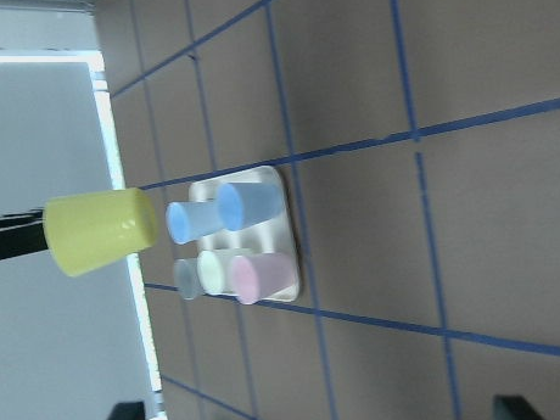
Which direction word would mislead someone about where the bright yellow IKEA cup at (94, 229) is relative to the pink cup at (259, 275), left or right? Right.
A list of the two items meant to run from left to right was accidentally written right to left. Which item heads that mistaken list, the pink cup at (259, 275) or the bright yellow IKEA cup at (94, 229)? The pink cup.
